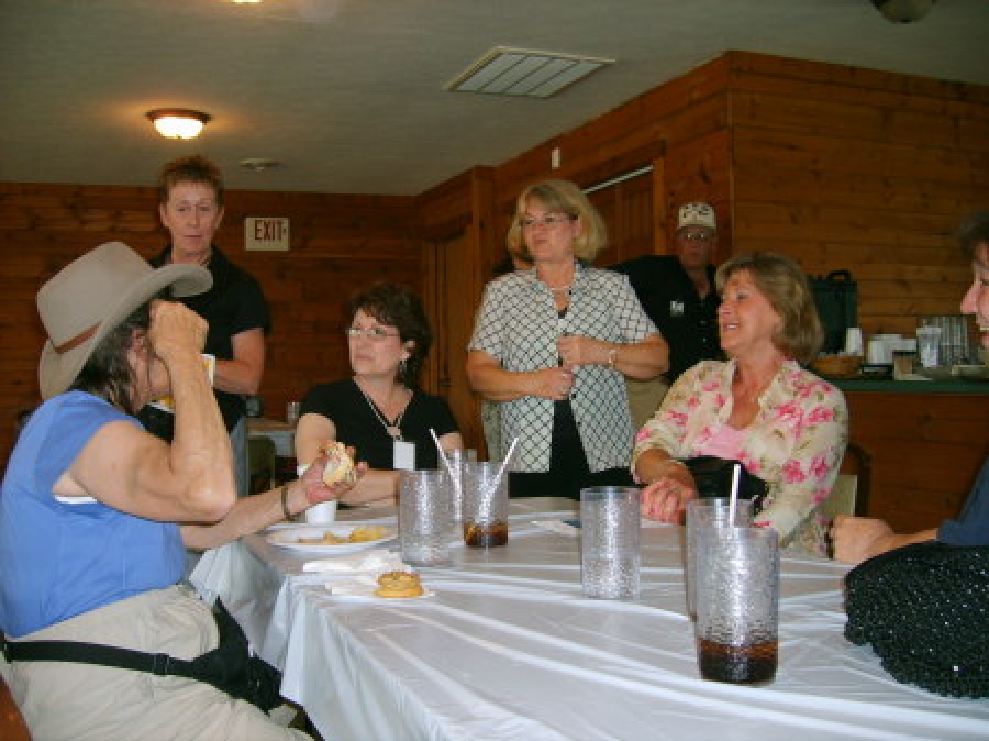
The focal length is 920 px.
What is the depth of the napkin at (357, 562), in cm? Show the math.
Opposite edges: (304, 573), (401, 557)
Real span ≈ 16.6 cm
Apparent span = √((401 - 304)² + (573 - 557)²) = 98 px
Distance = focal length × real span / apparent span = 920 × 16.6 / 98 = 155.8 cm
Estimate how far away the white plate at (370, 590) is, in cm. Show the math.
Opposite edges: (325, 590), (432, 590)
Real span ≈ 16.4 cm
Apparent span = 432 - 325 = 107 px
Distance = focal length × real span / apparent span = 920 × 16.4 / 107 = 141.0 cm
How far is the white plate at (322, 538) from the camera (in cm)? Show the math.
Opposite edges: (266, 542), (395, 534)
Real span ≈ 25.7 cm
Apparent span = √((395 - 266)² + (542 - 534)²) = 129 px
Distance = focal length × real span / apparent span = 920 × 25.7 / 129 = 183.3 cm
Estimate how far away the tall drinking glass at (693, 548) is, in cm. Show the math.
Opposite edges: (750, 500), (686, 611)
Real span ≈ 18.1 cm
Apparent span = √((750 - 686)² + (611 - 500)²) = 128 px
Distance = focal length × real span / apparent span = 920 × 18.1 / 128 = 130.1 cm
